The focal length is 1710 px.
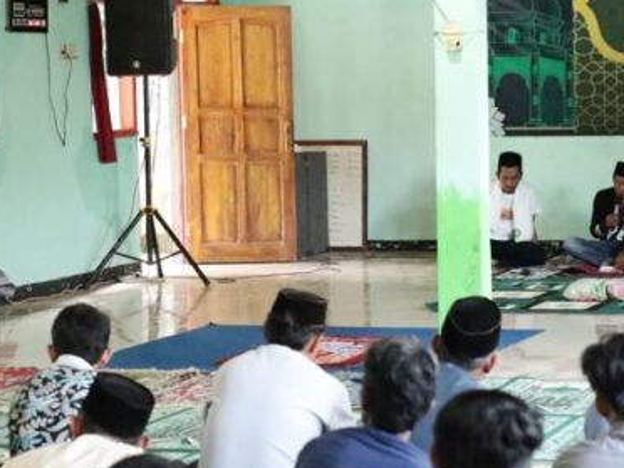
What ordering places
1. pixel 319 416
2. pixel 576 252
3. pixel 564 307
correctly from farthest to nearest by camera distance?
pixel 576 252
pixel 564 307
pixel 319 416

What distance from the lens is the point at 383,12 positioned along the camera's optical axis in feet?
42.1

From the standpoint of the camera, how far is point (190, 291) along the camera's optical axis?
10.9m

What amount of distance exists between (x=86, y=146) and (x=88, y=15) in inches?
33.3

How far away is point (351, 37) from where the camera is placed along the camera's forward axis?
1297 cm

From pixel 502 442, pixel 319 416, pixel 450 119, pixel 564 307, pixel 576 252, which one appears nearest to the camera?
pixel 502 442

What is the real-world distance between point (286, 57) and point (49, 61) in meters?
2.05

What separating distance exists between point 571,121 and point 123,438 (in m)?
8.79

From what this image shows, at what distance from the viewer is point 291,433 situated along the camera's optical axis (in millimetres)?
4569

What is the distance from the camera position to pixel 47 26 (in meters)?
10.8

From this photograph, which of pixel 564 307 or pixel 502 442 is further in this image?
pixel 564 307

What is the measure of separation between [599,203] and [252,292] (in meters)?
2.59

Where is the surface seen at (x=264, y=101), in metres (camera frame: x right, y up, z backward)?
(-0.34, 0.95, -12.27)

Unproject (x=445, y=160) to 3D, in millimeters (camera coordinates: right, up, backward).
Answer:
(597, 330, -7654)

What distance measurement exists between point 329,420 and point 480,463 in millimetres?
1858

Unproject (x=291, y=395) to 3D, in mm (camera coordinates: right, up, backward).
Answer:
(-55, -428, -4593)

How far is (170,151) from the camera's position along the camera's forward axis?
13.0 meters

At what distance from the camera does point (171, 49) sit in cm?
1086

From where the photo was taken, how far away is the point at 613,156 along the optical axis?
12257mm

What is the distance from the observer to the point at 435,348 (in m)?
4.64

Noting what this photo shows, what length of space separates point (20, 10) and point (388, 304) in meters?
2.85

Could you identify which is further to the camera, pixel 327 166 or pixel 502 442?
pixel 327 166
